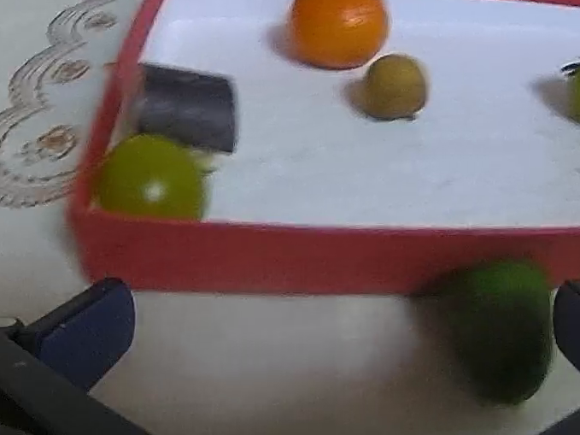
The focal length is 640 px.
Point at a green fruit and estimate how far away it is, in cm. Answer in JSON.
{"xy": [147, 175], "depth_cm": 18.2}
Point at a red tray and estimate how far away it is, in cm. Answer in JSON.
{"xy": [223, 256], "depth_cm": 17.4}
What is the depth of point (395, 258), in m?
0.177
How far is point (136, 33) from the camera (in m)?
0.255
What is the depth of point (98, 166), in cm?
18.6
